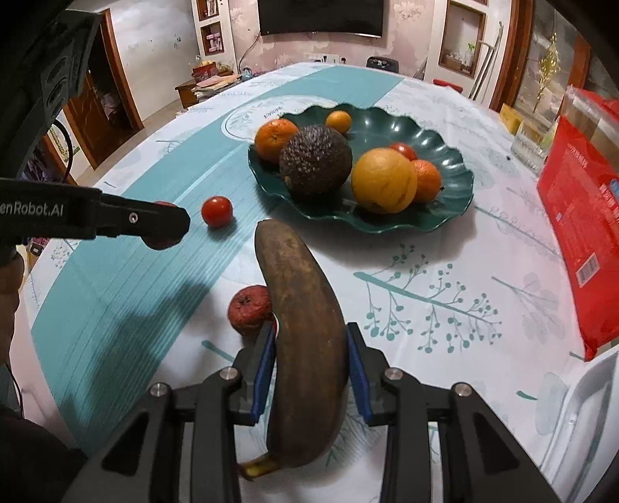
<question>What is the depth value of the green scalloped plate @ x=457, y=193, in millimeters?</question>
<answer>196 mm.</answer>
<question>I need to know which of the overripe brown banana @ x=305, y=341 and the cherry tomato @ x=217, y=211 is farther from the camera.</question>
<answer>The cherry tomato.</answer>
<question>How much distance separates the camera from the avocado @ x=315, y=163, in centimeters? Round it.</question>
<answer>17 cm.</answer>
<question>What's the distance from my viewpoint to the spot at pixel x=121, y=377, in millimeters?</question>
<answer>121 mm.</answer>
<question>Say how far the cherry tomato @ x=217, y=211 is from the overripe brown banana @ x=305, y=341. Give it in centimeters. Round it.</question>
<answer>14 cm.</answer>
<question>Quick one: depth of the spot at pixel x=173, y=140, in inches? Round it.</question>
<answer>13 in.</answer>
